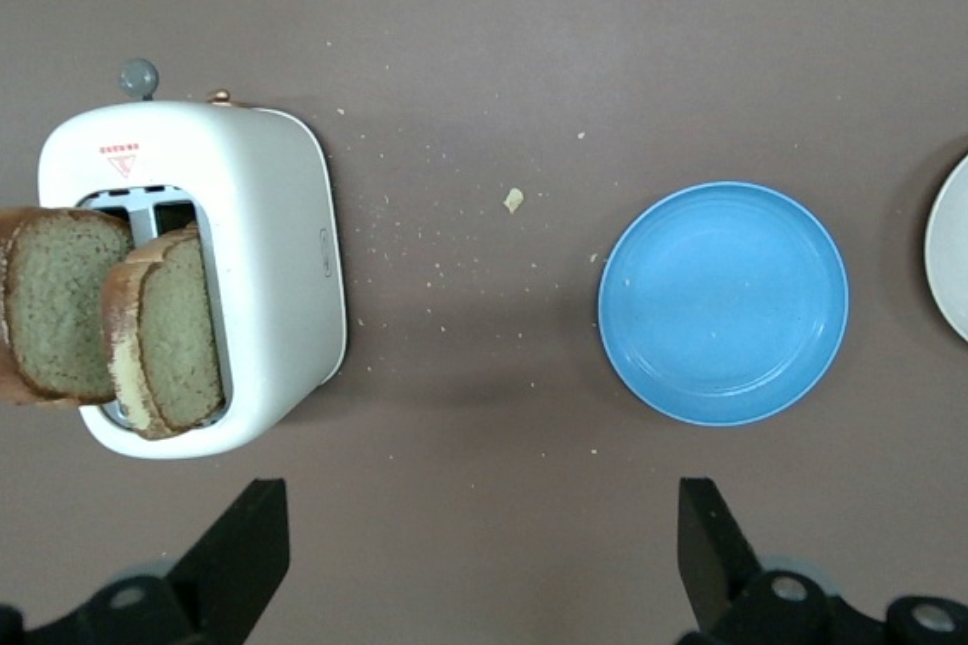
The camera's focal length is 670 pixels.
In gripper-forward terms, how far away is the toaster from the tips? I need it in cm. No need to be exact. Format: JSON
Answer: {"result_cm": 25}
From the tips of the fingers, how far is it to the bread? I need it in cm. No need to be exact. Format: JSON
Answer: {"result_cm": 30}
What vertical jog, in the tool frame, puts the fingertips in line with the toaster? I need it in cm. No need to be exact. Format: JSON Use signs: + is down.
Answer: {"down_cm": -2}
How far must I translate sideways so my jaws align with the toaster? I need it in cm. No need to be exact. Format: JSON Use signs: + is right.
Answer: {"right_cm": -15}
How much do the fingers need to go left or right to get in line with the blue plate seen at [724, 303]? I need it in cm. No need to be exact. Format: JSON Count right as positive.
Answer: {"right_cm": 17}
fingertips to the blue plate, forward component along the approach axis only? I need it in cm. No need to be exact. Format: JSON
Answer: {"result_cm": 38}
